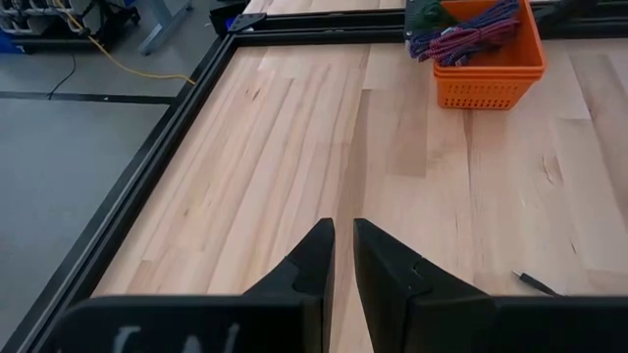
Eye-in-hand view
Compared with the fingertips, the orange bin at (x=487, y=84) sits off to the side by 18.6 cm to the right.
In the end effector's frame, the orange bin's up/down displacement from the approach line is 3.4 cm up.
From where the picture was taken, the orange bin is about 36.5 cm away.
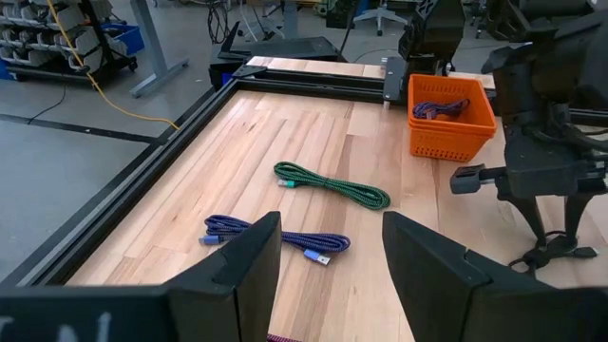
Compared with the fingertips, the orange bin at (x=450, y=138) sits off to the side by 19.1 cm to the right.
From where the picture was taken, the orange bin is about 43.0 cm away.
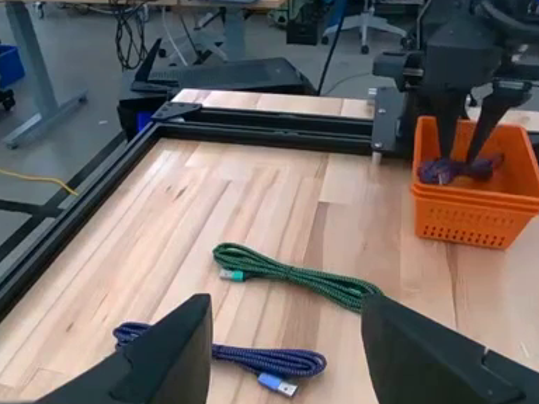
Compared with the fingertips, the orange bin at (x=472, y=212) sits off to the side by 20.2 cm to the right.
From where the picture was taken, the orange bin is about 43.4 cm away.
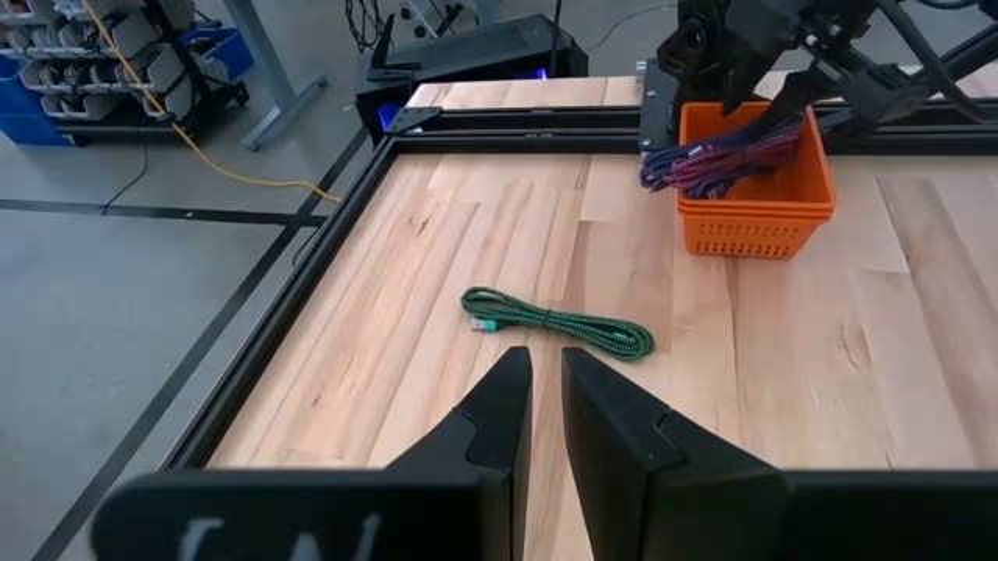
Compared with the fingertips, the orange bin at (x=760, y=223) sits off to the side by 19.6 cm to the right.
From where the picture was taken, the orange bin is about 40.6 cm away.
